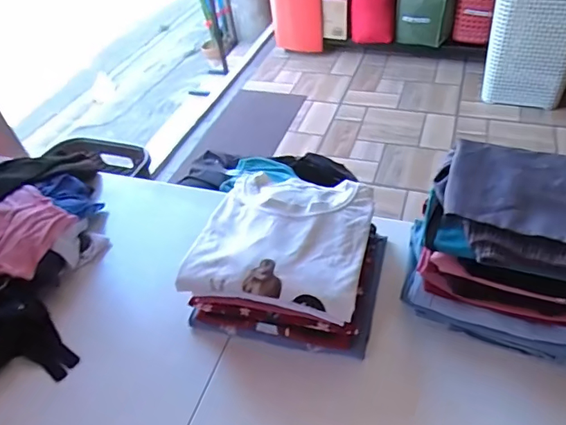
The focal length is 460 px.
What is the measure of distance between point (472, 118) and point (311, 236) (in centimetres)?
191.9

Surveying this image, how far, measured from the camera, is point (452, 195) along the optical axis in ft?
1.736

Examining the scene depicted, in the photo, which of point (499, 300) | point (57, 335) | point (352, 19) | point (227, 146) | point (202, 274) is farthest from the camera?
point (352, 19)

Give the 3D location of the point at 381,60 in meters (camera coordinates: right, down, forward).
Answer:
(0.583, -0.895, 2.688)

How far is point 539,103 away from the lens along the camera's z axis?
218.3cm

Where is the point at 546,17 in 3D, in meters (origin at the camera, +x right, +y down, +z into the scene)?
(1.147, -0.846, 1.926)

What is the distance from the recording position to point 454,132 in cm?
215.6

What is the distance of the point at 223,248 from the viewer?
628 mm

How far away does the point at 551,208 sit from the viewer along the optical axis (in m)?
0.499

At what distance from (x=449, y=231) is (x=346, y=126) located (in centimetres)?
183.2

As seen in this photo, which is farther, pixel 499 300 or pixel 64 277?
pixel 64 277

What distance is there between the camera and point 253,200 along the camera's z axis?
69.0cm

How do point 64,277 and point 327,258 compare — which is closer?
point 327,258

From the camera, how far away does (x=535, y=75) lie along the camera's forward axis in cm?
211.3

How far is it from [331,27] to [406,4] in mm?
432

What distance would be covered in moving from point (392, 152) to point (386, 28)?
90.5cm

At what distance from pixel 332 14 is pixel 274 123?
79.9 centimetres

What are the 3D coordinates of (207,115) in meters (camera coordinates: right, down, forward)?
(-0.399, -0.517, 2.498)

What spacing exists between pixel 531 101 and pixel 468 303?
2.012 meters

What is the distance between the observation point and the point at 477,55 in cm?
252.2

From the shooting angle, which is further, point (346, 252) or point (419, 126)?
point (419, 126)

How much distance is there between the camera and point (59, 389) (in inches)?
25.64

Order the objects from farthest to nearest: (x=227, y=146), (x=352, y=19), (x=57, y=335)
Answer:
(x=352, y=19)
(x=227, y=146)
(x=57, y=335)
